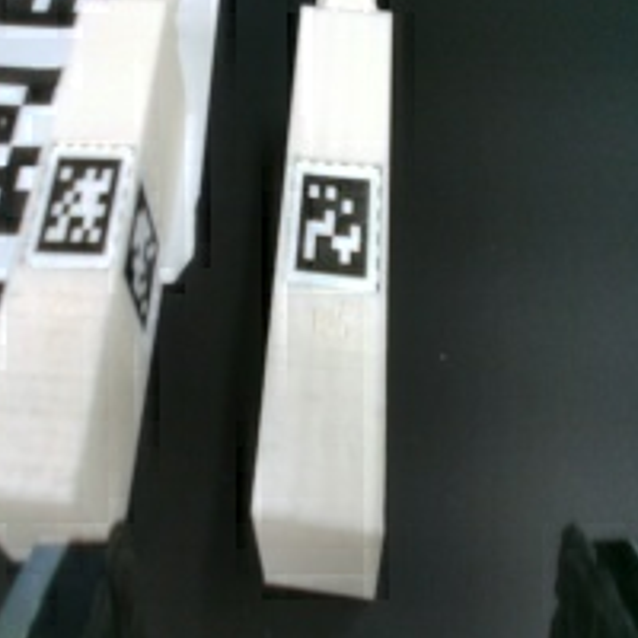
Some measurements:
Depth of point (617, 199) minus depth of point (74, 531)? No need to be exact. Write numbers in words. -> five centimetres
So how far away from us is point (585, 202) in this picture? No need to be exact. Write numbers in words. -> eighteen centimetres
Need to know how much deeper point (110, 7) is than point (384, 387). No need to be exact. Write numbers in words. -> five centimetres
